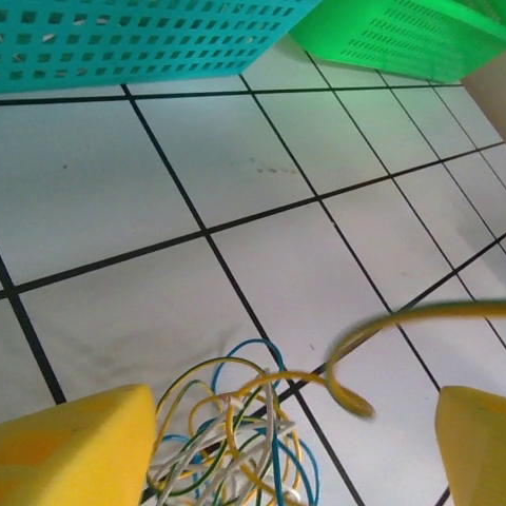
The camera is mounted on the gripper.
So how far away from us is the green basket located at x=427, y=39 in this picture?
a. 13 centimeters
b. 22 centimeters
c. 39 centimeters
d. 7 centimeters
c. 39 centimeters
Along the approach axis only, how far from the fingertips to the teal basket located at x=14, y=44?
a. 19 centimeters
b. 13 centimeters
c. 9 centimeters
b. 13 centimeters
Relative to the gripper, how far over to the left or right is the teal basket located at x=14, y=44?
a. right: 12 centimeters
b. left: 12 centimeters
b. left: 12 centimeters
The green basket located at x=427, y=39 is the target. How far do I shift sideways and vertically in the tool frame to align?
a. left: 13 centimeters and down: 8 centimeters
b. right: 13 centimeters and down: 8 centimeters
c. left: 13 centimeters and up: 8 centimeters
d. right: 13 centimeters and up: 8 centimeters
d. right: 13 centimeters and up: 8 centimeters
